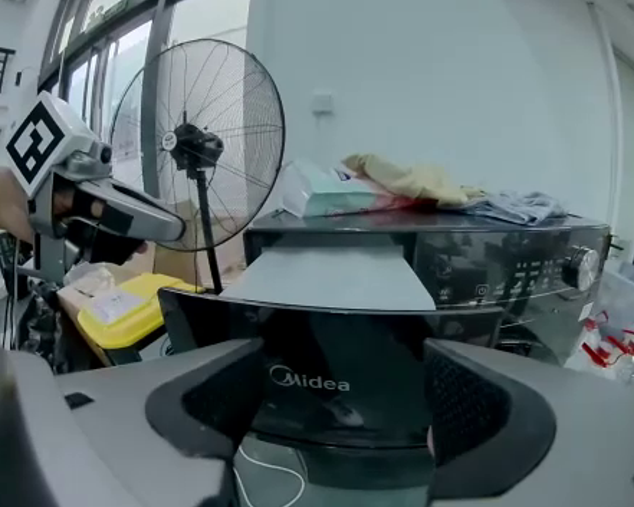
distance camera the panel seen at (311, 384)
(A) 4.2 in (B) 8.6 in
A
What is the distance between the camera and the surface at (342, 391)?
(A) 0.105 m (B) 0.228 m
A
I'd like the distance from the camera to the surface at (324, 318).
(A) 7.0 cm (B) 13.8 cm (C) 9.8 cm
C
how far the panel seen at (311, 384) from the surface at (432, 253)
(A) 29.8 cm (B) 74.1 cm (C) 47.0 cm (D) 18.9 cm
D
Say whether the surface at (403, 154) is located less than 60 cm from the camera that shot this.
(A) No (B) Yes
A
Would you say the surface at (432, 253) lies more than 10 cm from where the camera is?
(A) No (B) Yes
B
